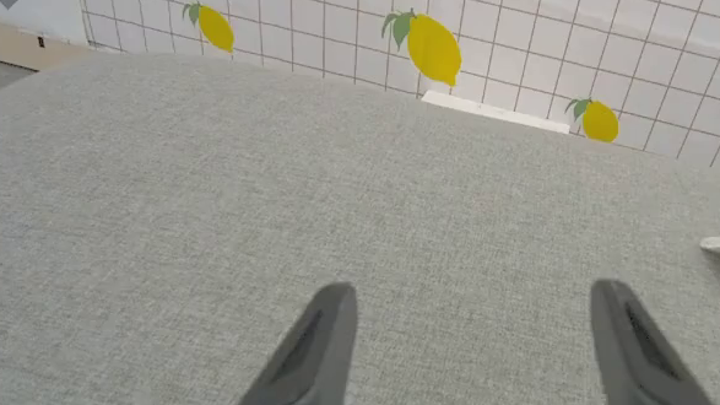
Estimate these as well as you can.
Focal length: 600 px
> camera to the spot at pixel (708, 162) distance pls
79.2 centimeters from the camera.
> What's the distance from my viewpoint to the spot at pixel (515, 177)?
About 29.3 centimeters.
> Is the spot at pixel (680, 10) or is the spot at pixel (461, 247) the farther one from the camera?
The spot at pixel (680, 10) is deeper.
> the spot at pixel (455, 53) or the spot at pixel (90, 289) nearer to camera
The spot at pixel (90, 289), by the look of it.
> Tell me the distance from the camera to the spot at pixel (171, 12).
Depth: 96.9 centimeters.
